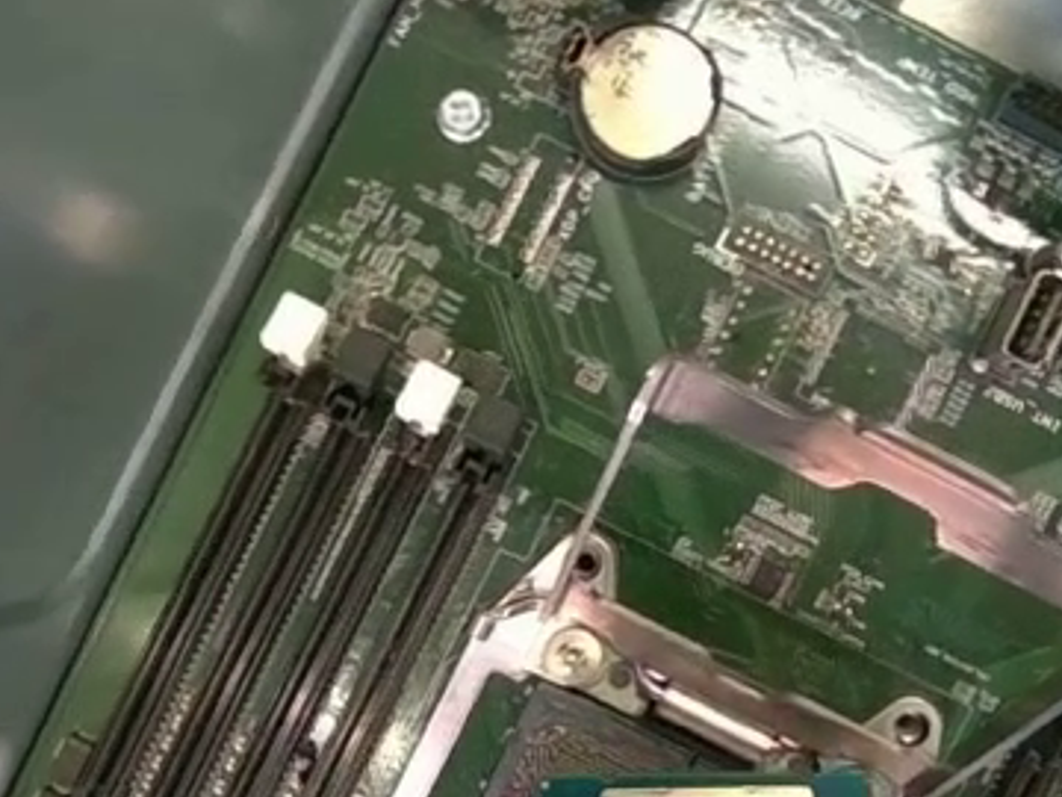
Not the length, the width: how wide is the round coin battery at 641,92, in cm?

Something like 2.3 cm.

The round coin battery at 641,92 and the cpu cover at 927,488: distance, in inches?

~2.8 in

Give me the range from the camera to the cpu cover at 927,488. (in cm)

Approximately 17.8 cm.

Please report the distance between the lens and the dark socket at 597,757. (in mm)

It's about 175 mm away.

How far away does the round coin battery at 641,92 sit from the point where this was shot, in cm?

I'd say 17.0 cm.

